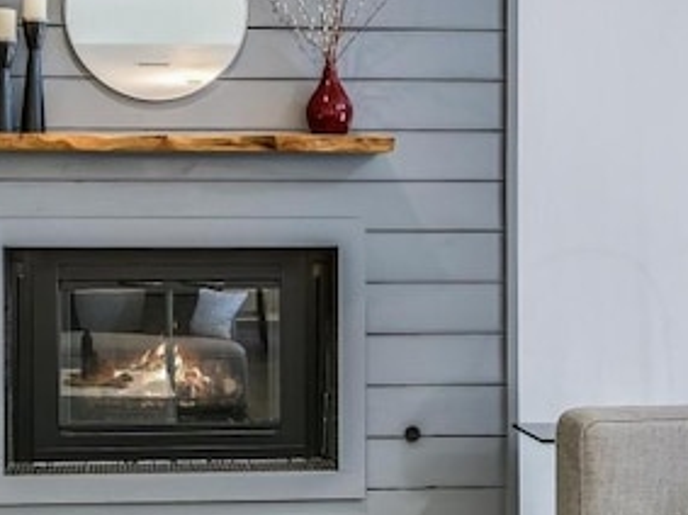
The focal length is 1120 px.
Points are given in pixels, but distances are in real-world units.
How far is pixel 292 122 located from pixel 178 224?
1.59ft

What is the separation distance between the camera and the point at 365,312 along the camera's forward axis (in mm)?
3571

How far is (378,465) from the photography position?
3.59 m

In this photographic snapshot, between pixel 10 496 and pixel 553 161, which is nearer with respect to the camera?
pixel 10 496

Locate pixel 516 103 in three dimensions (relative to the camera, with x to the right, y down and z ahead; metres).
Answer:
(0.54, -0.49, 3.63)

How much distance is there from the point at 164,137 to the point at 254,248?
18.6 inches

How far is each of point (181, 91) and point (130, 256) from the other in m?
0.54

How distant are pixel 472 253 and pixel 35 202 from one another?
140 centimetres

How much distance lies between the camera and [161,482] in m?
3.45

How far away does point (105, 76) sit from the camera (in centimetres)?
338

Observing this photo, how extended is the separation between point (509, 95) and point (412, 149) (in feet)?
1.17

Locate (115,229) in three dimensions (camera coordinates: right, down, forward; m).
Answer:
(-0.71, -0.09, 3.41)

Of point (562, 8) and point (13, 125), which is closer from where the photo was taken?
point (13, 125)

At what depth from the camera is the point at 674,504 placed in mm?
2966

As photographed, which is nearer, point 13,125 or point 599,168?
point 13,125

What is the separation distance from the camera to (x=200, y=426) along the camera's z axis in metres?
3.55

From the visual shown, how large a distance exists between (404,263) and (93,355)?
1.03 m

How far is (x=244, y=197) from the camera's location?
11.5ft

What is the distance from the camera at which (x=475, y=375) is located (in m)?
3.65

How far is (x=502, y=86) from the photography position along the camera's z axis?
12.0 ft

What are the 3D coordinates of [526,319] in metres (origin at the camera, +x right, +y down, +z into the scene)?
(0.62, 0.21, 3.93)
